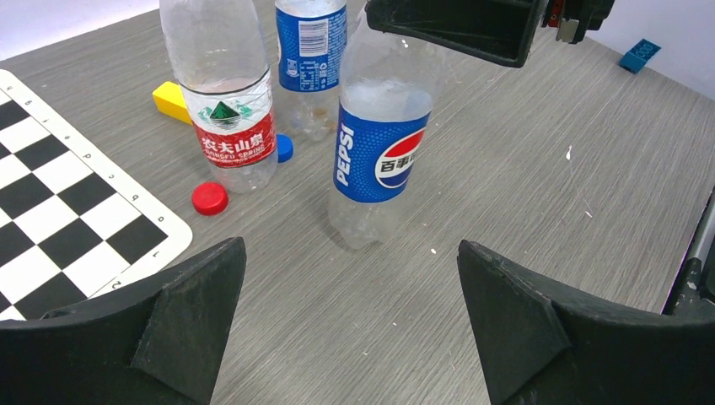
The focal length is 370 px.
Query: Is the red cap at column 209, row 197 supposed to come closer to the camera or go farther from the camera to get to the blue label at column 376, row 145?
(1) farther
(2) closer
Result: (2) closer
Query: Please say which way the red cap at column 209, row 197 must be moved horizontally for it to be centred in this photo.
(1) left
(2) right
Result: (2) right
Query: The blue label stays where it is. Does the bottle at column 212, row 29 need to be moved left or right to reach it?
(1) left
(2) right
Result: (2) right
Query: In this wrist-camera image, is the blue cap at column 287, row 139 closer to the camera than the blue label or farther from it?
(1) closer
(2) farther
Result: (2) farther
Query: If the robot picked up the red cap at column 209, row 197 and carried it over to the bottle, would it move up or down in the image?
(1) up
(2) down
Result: (1) up
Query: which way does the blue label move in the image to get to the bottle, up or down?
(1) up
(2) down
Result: (1) up
